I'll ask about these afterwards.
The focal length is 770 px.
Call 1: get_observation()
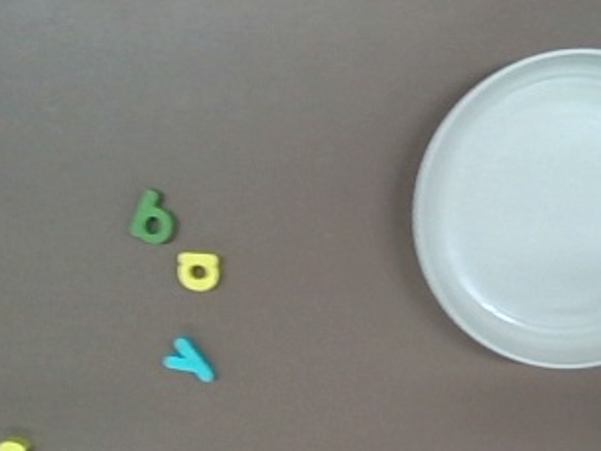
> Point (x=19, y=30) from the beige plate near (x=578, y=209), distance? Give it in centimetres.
around 36.5 centimetres
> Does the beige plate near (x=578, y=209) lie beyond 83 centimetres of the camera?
no
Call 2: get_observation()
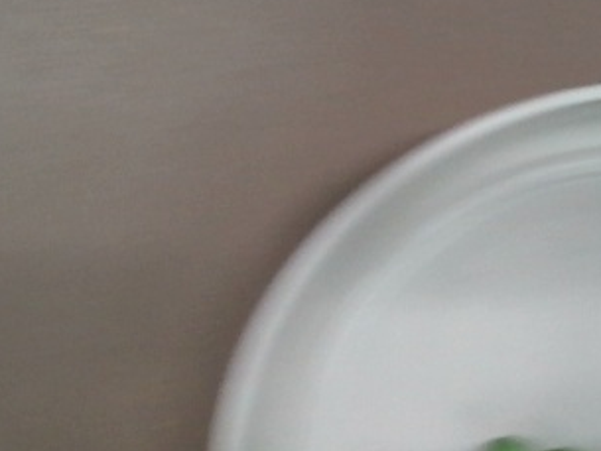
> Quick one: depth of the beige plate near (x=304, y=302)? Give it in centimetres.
around 17.9 centimetres
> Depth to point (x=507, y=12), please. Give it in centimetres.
around 18.1 centimetres
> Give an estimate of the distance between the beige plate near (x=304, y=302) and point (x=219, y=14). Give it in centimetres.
around 7.1 centimetres
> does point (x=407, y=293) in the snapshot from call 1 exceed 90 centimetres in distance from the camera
no
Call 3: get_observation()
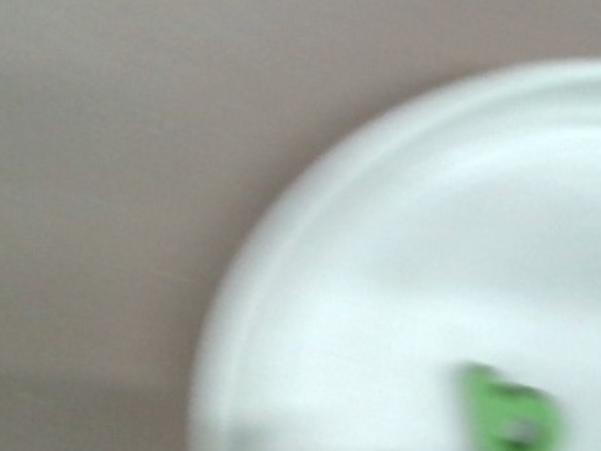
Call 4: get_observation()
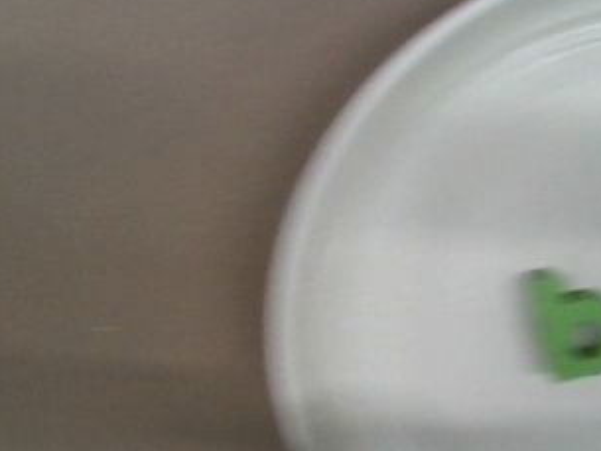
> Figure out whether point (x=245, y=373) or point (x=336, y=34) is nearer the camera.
point (x=336, y=34)
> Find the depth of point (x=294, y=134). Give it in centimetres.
around 21.3 centimetres
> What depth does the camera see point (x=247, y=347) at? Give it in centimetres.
around 23.3 centimetres
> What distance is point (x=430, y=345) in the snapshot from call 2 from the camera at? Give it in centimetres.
around 18.9 centimetres
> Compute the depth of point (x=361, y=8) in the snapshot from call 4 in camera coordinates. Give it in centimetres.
around 20.1 centimetres
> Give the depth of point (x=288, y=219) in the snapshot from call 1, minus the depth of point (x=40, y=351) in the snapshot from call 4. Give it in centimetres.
26.2 centimetres
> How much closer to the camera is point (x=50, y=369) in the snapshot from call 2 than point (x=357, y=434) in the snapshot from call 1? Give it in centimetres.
31.4 centimetres
